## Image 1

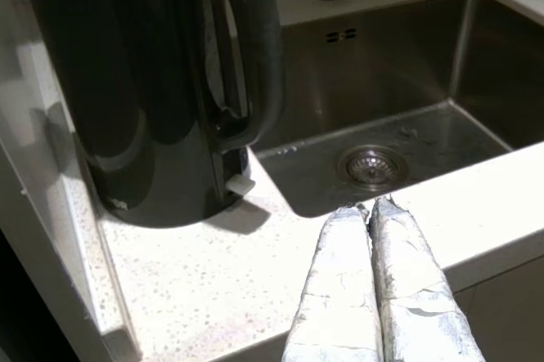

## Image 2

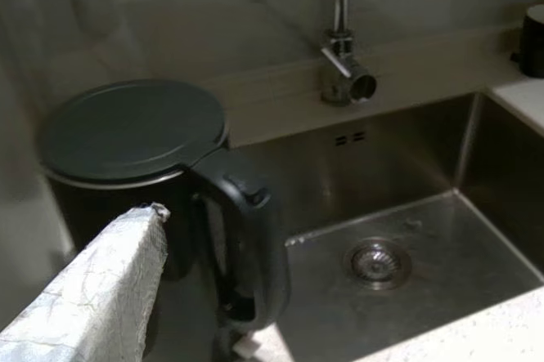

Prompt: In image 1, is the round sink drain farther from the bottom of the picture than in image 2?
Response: Yes

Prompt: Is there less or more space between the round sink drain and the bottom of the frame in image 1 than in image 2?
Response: More

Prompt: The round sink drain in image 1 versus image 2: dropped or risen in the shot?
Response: Risen

